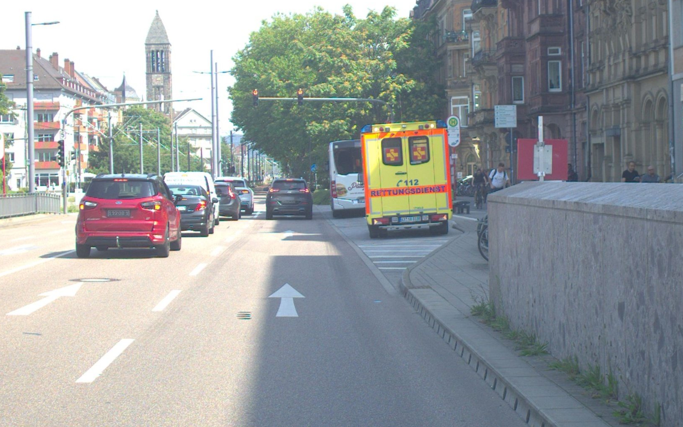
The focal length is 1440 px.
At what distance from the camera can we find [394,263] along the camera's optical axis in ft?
84.7

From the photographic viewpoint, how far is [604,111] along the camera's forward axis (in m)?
62.7

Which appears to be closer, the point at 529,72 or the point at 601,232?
the point at 601,232

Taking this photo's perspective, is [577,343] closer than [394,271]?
Yes

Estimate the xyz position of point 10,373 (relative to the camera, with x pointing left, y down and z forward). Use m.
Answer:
(2.62, 1.26, 11.43)

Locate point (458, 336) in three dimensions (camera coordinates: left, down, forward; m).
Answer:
(-1.10, 1.15, 13.58)

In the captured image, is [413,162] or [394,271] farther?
[413,162]

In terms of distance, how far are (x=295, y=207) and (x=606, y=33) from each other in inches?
641

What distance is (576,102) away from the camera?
6711 centimetres

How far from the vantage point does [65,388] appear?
10.7 metres

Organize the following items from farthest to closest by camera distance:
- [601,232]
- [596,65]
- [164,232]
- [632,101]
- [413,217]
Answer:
[596,65] → [632,101] → [413,217] → [164,232] → [601,232]

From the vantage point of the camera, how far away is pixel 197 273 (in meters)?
23.1

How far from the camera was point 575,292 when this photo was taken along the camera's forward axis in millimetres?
10816

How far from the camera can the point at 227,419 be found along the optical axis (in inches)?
370

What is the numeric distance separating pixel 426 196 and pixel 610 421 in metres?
26.3

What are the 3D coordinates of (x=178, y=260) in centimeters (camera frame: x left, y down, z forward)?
(302, 86, 2676)

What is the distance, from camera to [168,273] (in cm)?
2308

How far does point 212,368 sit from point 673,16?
4246cm

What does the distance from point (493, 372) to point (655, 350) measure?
10.3 feet

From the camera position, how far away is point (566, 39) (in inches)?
2638

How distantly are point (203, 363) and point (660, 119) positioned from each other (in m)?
43.4

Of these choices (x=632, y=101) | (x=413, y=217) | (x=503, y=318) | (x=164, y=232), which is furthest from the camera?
(x=632, y=101)

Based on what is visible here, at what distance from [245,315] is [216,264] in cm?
909
